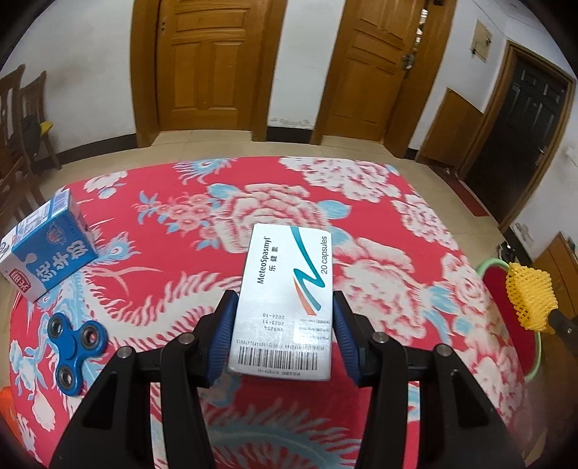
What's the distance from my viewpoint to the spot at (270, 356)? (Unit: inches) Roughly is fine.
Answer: 4
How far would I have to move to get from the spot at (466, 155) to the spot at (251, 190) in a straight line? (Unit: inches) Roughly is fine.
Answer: 110
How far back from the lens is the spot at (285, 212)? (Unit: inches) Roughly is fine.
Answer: 9
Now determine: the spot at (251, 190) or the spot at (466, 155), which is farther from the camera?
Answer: spot at (466, 155)
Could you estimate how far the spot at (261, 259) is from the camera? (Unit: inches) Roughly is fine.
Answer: 5
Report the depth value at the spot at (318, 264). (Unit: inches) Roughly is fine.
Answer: 5
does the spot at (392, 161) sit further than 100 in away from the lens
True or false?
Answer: False
